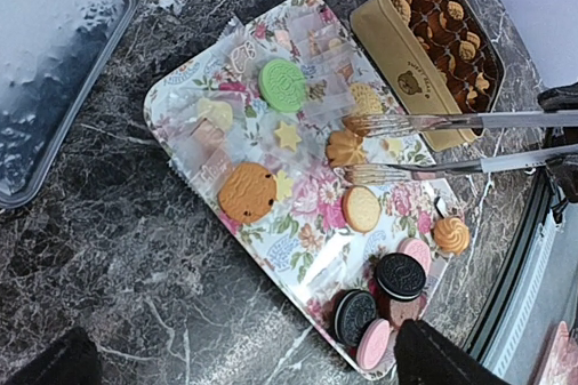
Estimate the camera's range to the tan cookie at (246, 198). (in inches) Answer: 10.5 in.
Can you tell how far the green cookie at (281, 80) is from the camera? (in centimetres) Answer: 30.4 cm.
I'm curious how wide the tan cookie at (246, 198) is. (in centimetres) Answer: 3.7 cm.
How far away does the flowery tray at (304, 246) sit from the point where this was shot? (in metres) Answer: 0.285 m.
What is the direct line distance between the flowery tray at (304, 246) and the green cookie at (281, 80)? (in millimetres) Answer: 129 mm.
